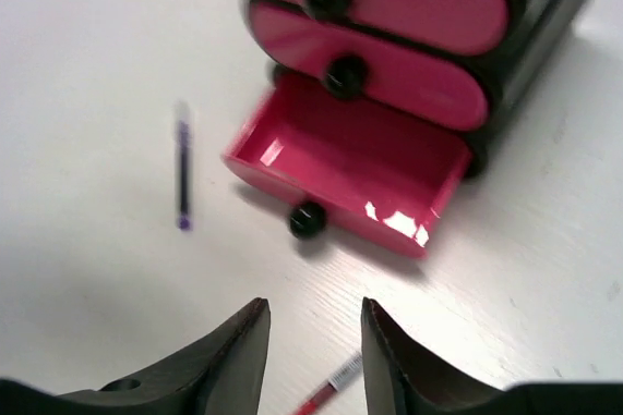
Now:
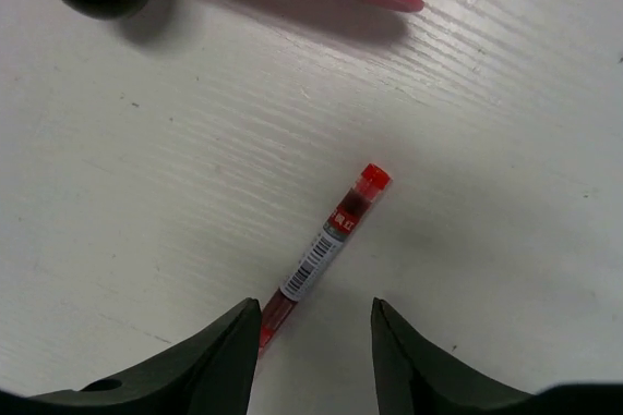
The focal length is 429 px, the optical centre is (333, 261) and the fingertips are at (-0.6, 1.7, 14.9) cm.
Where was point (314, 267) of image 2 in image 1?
[350, 369]
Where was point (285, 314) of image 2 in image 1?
[328, 397]
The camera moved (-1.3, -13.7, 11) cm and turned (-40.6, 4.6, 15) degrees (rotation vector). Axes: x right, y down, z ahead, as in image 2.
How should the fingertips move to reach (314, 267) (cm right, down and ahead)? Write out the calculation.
Same point in image 1: (350, 369)
Lens distortion: small
With the camera's turn undone = (350, 369) rotated by (40.6, -4.6, -15) degrees = (300, 47)
Shift in y = 47 − 267 = -220 px
Pixels from centre = 47 − 261 = -214 px
Depth = (focal length × move down − pixels from centre × move ahead) / shift = (429 × (-13.7) − (-214) × 11) / (-220) = (-5877.3 − (-2354)) / (-220) = -3523.3 / (-220) = 16.0 cm
Right of the camera = (x − centre x) × depth / focal length = (314 − 333) × 16.0 / 429 = -0.7 cm
Down from the camera = (y − centre y) × depth / focal length = (267 − 261) × 16.0 / 429 = 0.2 cm
From the fingertips = (right, down, depth) − fingertips = (-0.7, 0.2, 16.0) − (-0.6, 1.7, 14.9) = (-0.1, -1.5, 1.1) cm
Would the fingertips close on that exact spot? no
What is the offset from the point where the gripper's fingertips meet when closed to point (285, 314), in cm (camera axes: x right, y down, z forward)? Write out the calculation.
Same point in image 1: (328, 397)
Lens distortion: small
With the camera's turn undone = (328, 397) rotated by (40.6, -4.6, -15) degrees = (286, 84)
Shift in y = 84 − 314 = -230 px
Pixels from centre = 84 − 261 = -177 px
Depth = (focal length × move down − pixels from centre × move ahead) / shift = (429 × (-13.7) − (-177) × 11) / (-230) = (-5877.3 − (-1947)) / (-230) = -3930.3 / (-230) = 17.1 cm
Right of the camera = (x − centre x) × depth / focal length = (285 − 333) × 17.1 / 429 = -1.9 cm
Down from the camera = (y − centre y) × depth / focal length = (314 − 261) × 17.1 / 429 = 2.1 cm
From the fingertips = (right, down, depth) − fingertips = (-1.9, 2.1, 17.1) − (-0.6, 1.7, 14.9) = (-1.3, 0.4, 2.2) cm
Would the fingertips close on that exact spot? no
